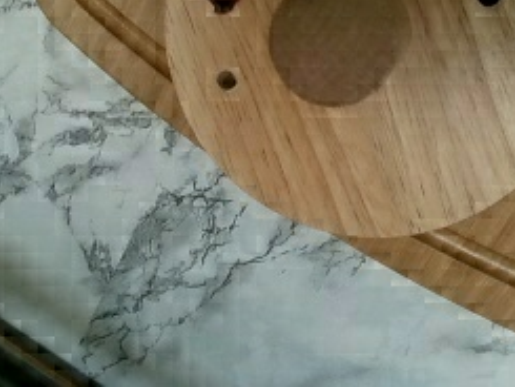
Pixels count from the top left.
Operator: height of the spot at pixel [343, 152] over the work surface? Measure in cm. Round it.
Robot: 5cm
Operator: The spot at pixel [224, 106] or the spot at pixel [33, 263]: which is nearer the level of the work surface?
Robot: the spot at pixel [33, 263]
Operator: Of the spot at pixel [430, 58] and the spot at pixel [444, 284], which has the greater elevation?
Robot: the spot at pixel [430, 58]
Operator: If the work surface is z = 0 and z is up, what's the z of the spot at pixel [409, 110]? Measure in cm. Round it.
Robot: 5cm
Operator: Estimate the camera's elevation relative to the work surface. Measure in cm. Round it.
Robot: 26cm
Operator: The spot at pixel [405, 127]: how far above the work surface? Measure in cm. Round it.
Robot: 5cm
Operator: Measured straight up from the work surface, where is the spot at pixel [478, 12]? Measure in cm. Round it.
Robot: 5cm
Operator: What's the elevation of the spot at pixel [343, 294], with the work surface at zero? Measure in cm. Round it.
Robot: 0cm
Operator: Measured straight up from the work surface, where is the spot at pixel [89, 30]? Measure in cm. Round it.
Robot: 2cm
